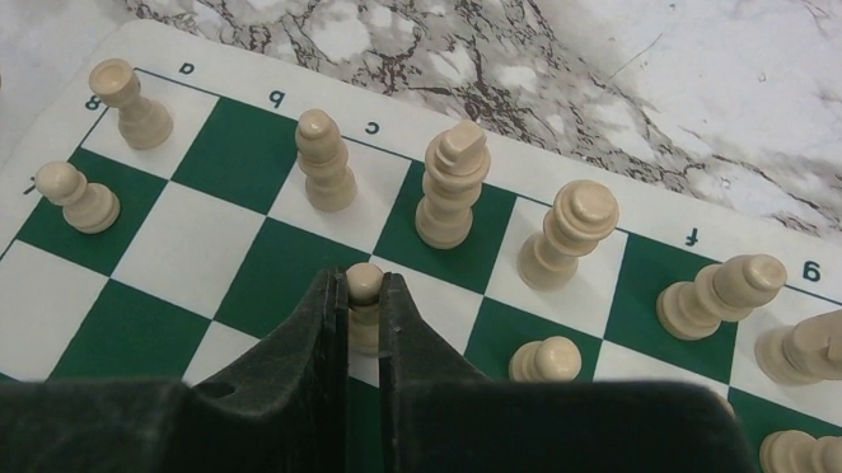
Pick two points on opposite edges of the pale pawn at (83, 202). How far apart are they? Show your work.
Real size ~ 2.7 cm
Edge pixels: (43, 167), (110, 225)
Apparent size = sqrt((110 - 43)**2 + (225 - 167)**2) = 89 px
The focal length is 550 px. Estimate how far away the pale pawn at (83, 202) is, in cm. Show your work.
Distance = focal length * real size / apparent size = 550 * 2.7 / 89 = 16.7 cm
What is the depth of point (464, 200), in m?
0.15
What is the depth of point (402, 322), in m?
0.10
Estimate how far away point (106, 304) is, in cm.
17.0
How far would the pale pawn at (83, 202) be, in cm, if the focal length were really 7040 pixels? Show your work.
Distance = focal length * real size / apparent size = 7040 * 2.7 / 89 = 213.6 cm
